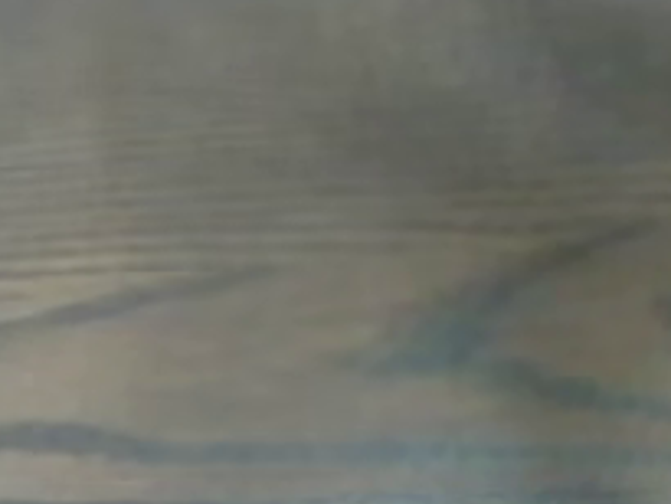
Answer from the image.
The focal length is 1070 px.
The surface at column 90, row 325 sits 0.423 m from the camera.
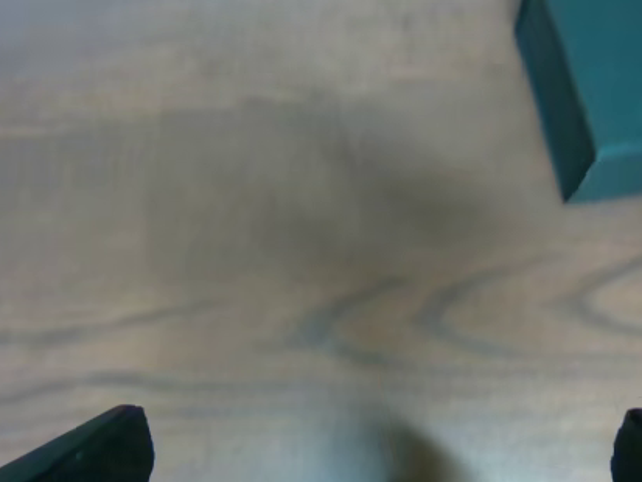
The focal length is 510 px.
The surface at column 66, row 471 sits 0.076 m from the camera.
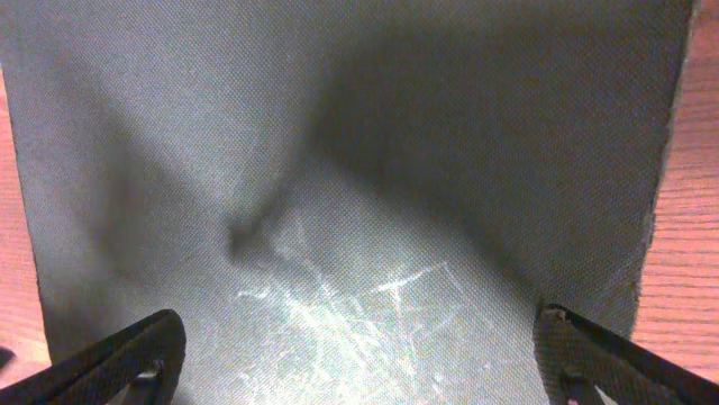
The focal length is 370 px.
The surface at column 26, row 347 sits 0.290 m from the camera.
